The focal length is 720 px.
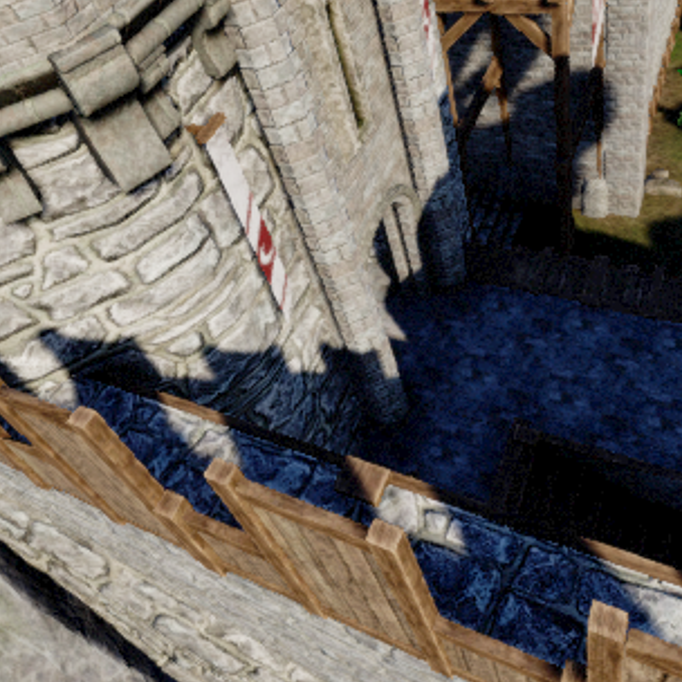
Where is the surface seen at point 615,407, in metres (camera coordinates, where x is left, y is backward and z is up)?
(-4.32, -11.55, -0.93)

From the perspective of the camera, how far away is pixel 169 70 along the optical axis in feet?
18.8

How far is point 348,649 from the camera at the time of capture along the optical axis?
6.84 m

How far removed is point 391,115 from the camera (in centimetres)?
1032

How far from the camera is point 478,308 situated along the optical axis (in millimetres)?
13241

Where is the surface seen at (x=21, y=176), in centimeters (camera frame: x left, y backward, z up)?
(256, -569, 135)

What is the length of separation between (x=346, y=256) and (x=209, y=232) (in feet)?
7.12

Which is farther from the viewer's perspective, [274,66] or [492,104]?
[492,104]

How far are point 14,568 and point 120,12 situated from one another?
754 cm

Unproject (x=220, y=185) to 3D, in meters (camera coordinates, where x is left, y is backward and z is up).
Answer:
(1.24, -7.31, 1.65)

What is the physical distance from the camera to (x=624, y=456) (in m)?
11.0

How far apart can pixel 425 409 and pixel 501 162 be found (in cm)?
1183

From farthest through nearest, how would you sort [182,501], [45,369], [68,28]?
[45,369] > [182,501] > [68,28]

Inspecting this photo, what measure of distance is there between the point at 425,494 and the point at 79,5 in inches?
179

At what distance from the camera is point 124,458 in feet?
16.7

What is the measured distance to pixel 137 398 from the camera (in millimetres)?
7384

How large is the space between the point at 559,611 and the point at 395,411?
656cm

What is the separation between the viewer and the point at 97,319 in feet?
23.8

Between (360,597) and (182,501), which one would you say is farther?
(182,501)

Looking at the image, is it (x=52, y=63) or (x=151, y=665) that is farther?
(x=151, y=665)

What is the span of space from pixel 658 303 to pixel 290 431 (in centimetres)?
683

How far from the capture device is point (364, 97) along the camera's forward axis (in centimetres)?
914

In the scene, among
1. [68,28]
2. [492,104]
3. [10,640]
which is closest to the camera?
[68,28]
